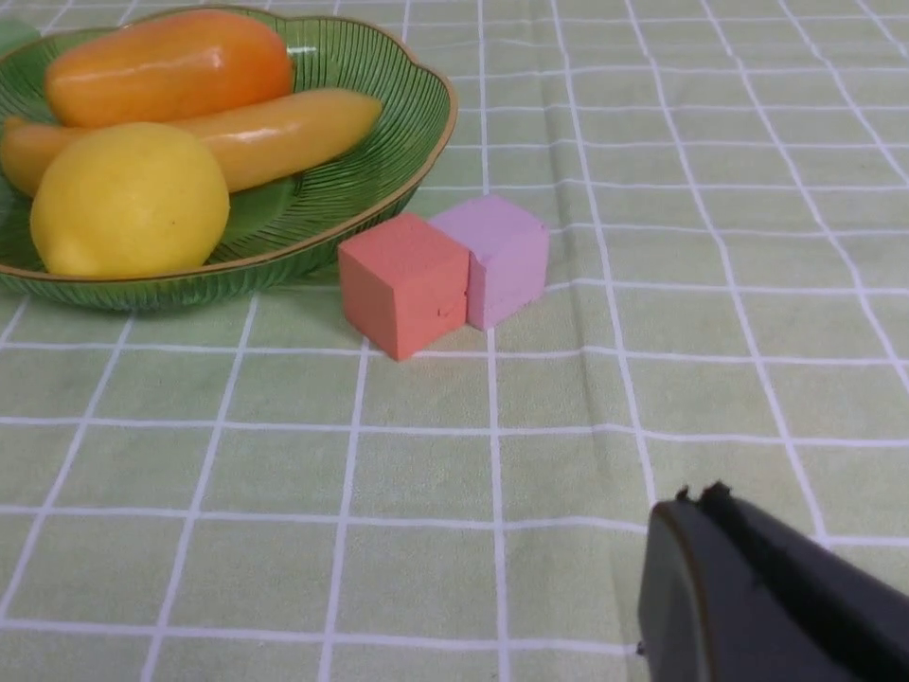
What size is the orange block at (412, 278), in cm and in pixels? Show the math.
Physical size ≈ 5.4 cm
Endpoints: (346, 317), (465, 247)
Size in the image = sqrt((465 - 346)^2 + (317 - 247)^2) = 138 px
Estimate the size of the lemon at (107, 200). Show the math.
Physical size ≈ 7.2 cm
Endpoints: (33, 200), (228, 200)
Size in the image = 228 - 33 = 195 px
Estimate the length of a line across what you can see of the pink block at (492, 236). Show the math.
Physical size ≈ 4.7 cm
Endpoints: (477, 198), (520, 309)
Size in the image = sqrt((520 - 477)^2 + (309 - 198)^2) = 119 px
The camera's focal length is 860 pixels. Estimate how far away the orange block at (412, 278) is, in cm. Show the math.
Depth = focal length * physical size / size in the image = 860 * 5.4 / 138 = 33.7 cm
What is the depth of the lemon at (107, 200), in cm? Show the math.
Depth = focal length * physical size / size in the image = 860 * 7.2 / 195 = 31.8 cm
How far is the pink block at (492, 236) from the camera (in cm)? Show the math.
Depth = focal length * physical size / size in the image = 860 * 4.7 / 119 = 34.0 cm
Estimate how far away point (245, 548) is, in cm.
26.2
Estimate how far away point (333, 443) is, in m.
0.291
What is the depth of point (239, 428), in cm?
29.9
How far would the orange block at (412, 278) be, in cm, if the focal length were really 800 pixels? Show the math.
Depth = focal length * physical size / size in the image = 800 * 5.4 / 138 = 31.3 cm
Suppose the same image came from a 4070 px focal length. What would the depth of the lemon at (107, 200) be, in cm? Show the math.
Depth = focal length * physical size / size in the image = 4070 * 7.2 / 195 = 150.3 cm
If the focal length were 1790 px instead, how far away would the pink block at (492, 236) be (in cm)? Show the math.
Depth = focal length * physical size / size in the image = 1790 * 4.7 / 119 = 70.7 cm
